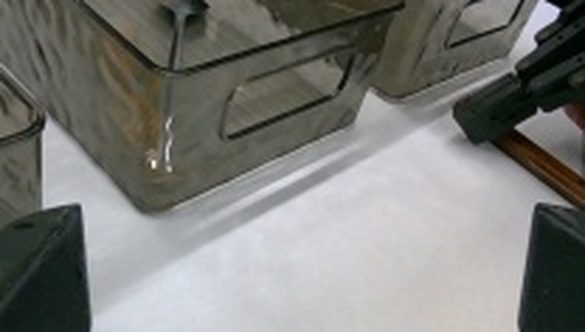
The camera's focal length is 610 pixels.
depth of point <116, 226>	0.259 meters
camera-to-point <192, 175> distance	0.268 meters
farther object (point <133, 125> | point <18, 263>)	Point <133, 125>
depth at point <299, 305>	0.251 meters
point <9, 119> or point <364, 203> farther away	Point <364, 203>
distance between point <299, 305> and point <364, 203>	0.077 meters
